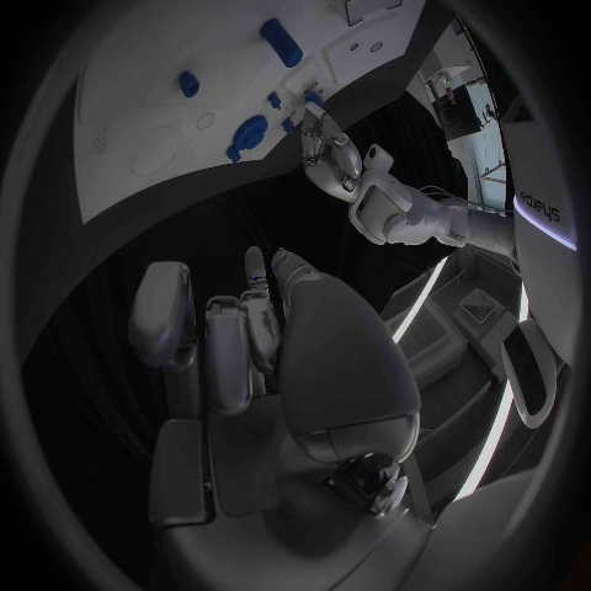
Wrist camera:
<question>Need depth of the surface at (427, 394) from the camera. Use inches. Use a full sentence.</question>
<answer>Measured from the camera, the surface at (427, 394) is 66.4 in away.</answer>
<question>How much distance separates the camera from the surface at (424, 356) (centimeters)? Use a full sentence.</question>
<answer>The z-distance from the camera to the surface at (424, 356) is 171.3 cm.</answer>
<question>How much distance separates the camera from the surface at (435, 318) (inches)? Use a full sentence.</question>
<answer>The camera sees the surface at (435, 318) at a depth of 74.4 in.</answer>
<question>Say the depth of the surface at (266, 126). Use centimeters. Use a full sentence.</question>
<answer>The depth of the surface at (266, 126) is 22.1 cm.</answer>
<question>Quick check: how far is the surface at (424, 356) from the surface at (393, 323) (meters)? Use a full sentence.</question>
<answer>As the crow flies, the surface at (424, 356) to the surface at (393, 323) is 0.569 m.</answer>
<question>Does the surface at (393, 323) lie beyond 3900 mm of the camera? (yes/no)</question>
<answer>No</answer>
